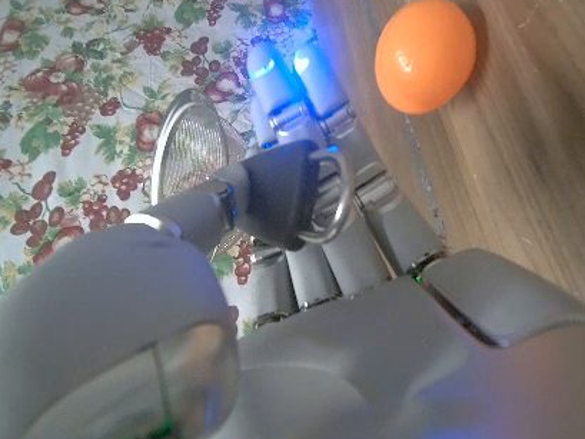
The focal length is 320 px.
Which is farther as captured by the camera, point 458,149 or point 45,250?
point 45,250

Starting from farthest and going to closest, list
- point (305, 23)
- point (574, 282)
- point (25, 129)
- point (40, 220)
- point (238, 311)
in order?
point (305, 23)
point (25, 129)
point (40, 220)
point (238, 311)
point (574, 282)

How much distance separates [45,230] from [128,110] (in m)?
0.263

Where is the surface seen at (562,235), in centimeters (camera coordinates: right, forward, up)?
(16.3, 18.3, -0.9)

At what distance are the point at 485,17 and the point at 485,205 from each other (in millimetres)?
125

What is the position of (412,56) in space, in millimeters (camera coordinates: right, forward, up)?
(85, 221, 106)

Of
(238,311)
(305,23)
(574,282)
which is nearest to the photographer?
(574,282)

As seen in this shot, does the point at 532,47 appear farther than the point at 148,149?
No

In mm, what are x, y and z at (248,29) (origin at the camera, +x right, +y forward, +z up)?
(-103, 778, 418)

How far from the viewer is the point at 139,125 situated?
2.213 ft

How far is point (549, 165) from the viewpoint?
184mm

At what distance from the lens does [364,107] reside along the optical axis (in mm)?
496

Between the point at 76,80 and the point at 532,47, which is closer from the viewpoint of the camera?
the point at 532,47

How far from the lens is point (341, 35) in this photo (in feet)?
1.839

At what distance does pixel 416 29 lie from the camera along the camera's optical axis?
0.219 meters

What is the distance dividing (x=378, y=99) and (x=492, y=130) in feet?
0.753

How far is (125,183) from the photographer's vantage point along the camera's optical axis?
2.045 ft

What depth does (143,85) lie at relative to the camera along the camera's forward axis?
714 millimetres

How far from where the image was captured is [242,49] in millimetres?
755

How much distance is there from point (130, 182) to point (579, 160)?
65.0cm

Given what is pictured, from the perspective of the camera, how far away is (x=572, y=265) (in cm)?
17.8

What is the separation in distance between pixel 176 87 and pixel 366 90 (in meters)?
0.440

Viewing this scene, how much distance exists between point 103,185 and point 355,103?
1.578 ft
